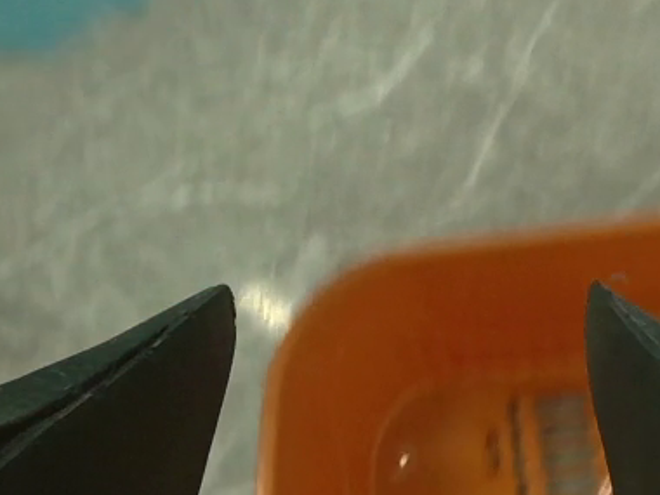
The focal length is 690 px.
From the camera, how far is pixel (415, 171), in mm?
~570 mm
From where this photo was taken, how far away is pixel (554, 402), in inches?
~16.7 in
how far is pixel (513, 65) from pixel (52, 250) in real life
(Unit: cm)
~43.7 cm
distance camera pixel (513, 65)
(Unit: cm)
~60.1 cm
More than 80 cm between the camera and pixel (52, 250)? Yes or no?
No
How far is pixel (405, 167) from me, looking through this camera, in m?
~0.574 m
